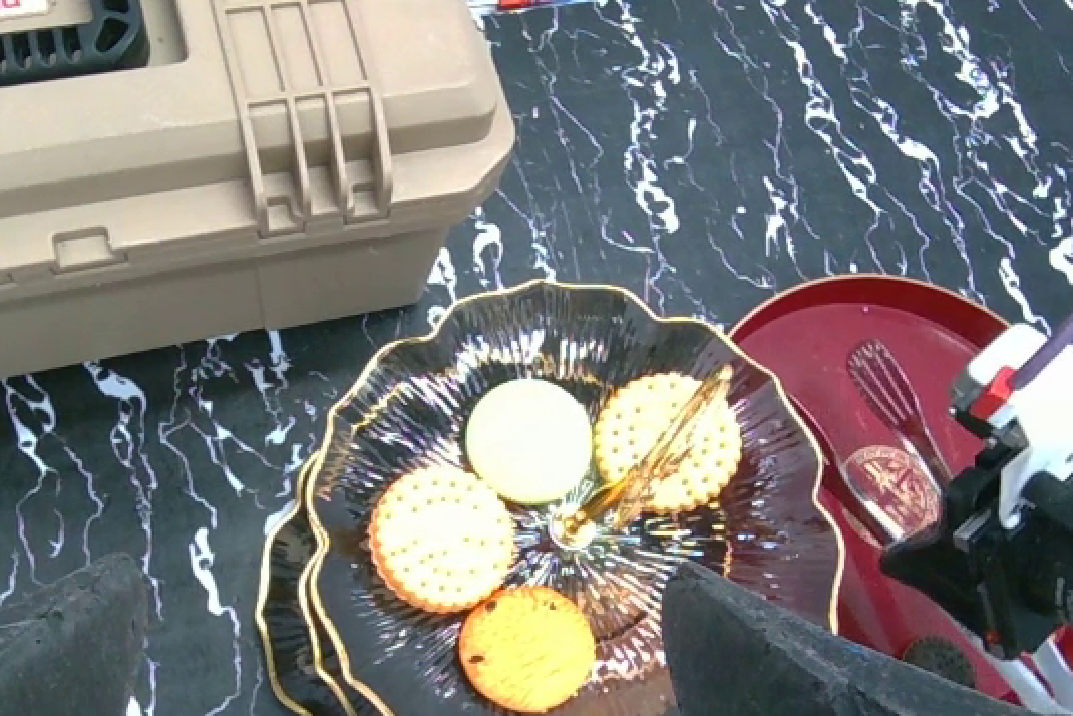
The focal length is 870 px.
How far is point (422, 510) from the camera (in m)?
0.283
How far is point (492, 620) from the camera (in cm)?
27.8
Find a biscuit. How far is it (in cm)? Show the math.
Pixel: (526, 638)
Edges: (469, 678), (585, 620)
Size in the image = √((585 - 469)² + (678 - 620)²) = 130 px
True size ≈ 4.3 cm
Depth = focal length · true size / size in the image = 870 · 4.3 / 130 = 28.8 cm
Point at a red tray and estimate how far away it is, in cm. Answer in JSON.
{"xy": [803, 327], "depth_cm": 59.8}
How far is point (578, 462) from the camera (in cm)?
29.8
